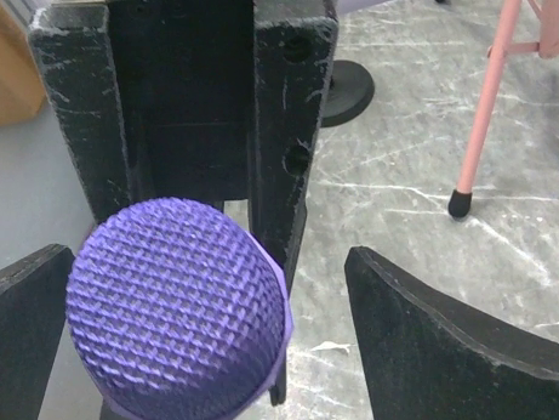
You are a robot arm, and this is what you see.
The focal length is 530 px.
Which one is deeper in the image, the surface at x=535, y=52 or the surface at x=27, y=208?
the surface at x=27, y=208

How far off is the surface at x=175, y=112 from whoever took this picture?
approximately 16.6 cm

What distance is the surface at x=188, y=37 from the camera at?
approximately 14.2 cm

quick check: the surface at x=224, y=26 or the surface at x=511, y=254 closer to cam?
the surface at x=224, y=26

How far from the camera would you say the surface at x=473, y=282 is?
approximately 49.7 cm

The surface at x=188, y=37 from the surface at x=27, y=208, distance?
approximately 70.2 cm

